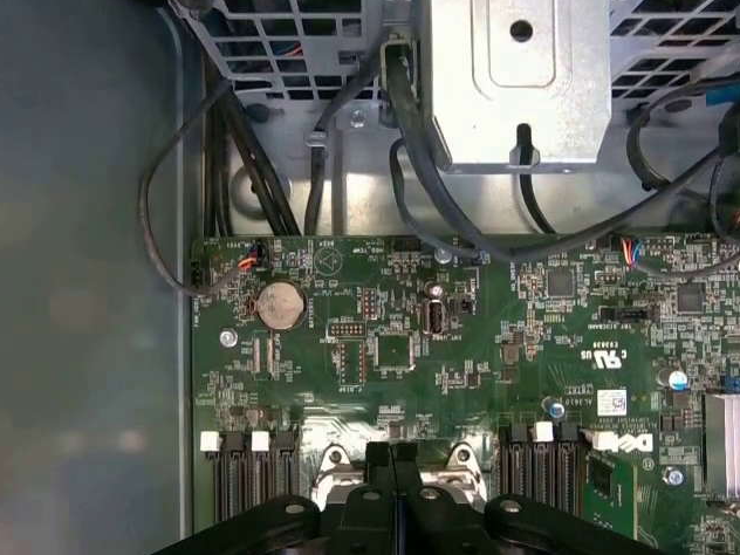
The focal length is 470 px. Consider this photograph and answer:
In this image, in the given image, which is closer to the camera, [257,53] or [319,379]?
[257,53]

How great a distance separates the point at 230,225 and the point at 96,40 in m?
0.10

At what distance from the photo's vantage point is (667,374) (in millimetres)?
204

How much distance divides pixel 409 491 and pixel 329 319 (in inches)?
3.86

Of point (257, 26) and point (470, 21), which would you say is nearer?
point (470, 21)

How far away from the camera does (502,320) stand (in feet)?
0.67

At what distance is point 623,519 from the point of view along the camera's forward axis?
17.3 centimetres

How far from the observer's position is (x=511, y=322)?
0.672 ft

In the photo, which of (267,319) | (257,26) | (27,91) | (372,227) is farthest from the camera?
(372,227)

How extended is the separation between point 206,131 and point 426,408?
163 millimetres

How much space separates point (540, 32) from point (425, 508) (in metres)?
0.12

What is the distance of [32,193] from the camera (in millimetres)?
107

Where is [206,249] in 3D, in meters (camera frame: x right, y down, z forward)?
(-0.072, -0.012, 0.203)

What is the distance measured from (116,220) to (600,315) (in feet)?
0.64

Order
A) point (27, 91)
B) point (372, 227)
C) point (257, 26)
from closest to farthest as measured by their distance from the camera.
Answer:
point (27, 91) < point (257, 26) < point (372, 227)

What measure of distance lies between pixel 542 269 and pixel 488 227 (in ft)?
0.10

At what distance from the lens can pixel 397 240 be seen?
0.660 ft

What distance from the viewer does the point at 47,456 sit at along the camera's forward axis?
0.11m

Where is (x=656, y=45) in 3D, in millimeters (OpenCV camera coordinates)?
(103, -84, 167)

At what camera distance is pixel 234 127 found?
210 mm

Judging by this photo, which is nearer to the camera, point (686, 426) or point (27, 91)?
point (27, 91)

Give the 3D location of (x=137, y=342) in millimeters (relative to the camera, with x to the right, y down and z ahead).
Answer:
(-81, 23, 160)

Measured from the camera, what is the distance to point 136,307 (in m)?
0.16
